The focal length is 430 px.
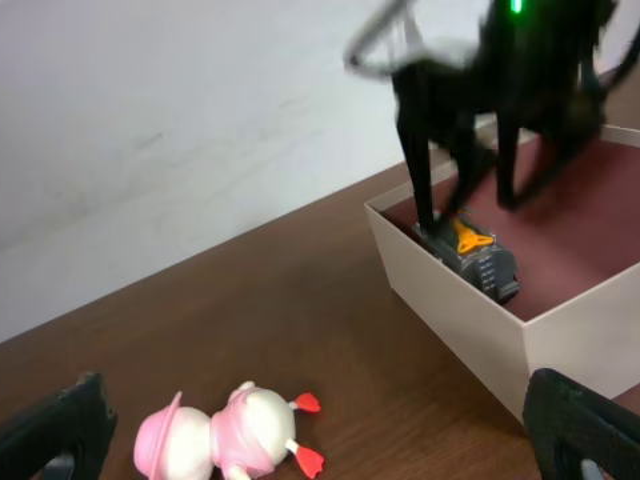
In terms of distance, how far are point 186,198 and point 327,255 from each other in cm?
22.6

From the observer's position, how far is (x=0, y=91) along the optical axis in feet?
1.615

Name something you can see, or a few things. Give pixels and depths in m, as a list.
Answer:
- duck toy [228,434]: 0.276 m

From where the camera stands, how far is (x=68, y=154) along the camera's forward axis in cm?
53.5

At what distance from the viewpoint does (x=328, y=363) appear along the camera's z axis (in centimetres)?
35.4

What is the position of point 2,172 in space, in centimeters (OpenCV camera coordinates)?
(-38.6, -8.2, 52.4)

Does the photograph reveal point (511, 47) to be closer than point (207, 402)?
Yes

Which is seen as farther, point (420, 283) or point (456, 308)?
point (420, 283)

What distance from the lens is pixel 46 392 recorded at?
1.505ft

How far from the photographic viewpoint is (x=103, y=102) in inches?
20.64

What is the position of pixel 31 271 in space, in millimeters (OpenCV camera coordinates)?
(-387, 42, 578)

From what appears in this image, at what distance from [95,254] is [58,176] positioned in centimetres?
11.3

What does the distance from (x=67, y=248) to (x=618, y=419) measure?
2.102ft

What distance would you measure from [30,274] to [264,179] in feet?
1.114

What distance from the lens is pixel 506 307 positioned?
335 millimetres

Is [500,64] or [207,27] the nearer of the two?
[500,64]

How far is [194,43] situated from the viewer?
1.725 ft

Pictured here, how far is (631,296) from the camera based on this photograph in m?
0.224
